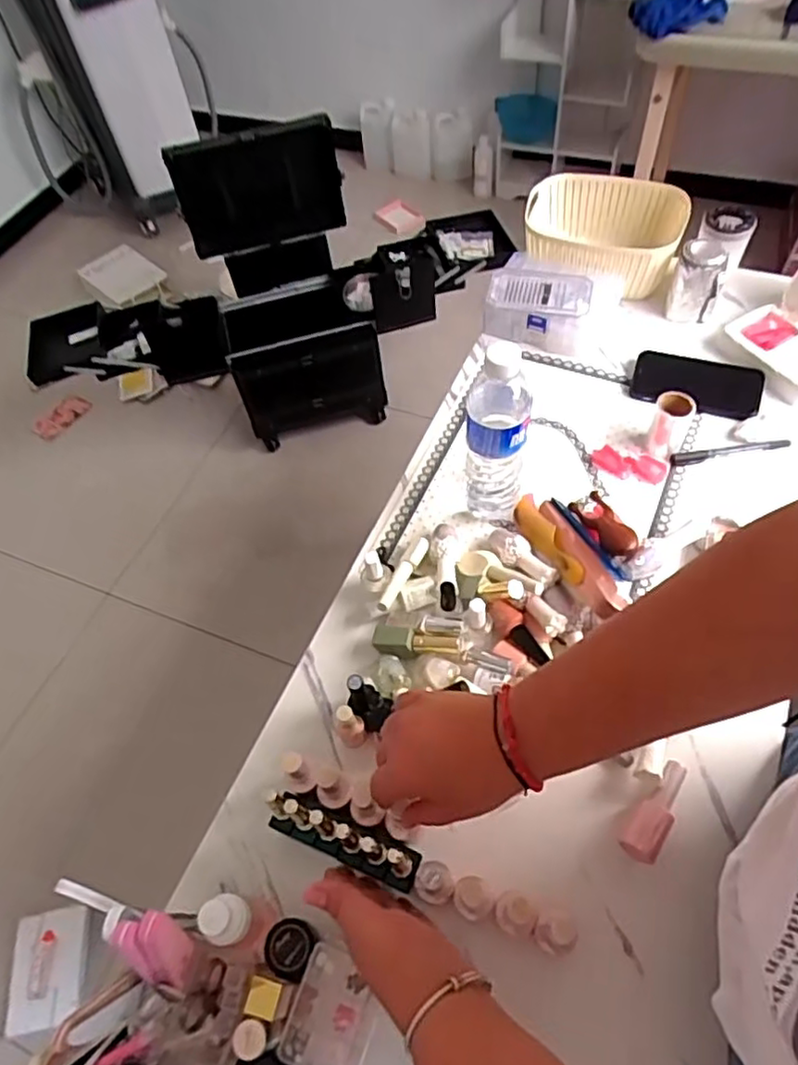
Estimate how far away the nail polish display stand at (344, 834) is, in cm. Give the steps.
Edge pixels: (270, 796), (417, 873)
True size ≈ 13.5 cm
Size in the image = √((417 − 270)² + (873 − 796)²) = 166 px
Focal length ≈ 660 px
Depth = focal length × true size ÷ size in the image = 660 × 13.5 ÷ 166 = 53.7 cm
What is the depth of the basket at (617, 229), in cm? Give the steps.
Edge pixels: (523, 218), (690, 217)
True size ≈ 24.0 cm
Size in the image = √((690 − 523)² + (218 − 217)²) = 167 px
Depth = focal length × true size ÷ size in the image = 660 × 24.0 ÷ 167 = 94.9 cm
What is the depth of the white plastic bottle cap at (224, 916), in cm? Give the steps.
Edge pixels: (196, 920), (251, 920)
True size ≈ 4.0 cm
Size in the image = 251 − 196 = 55 px
Depth = focal length × true size ÷ size in the image = 660 × 4.0 ÷ 55 = 48.0 cm
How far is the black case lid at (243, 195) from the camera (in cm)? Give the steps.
Edge pixels: (179, 206), (339, 170)
True size ≈ 37.5 cm
Size in the image = √((339 − 179)² + (206 − 170)²) = 164 px
Depth = focal length × true size ÷ size in the image = 660 × 37.5 ÷ 164 = 150.9 cm
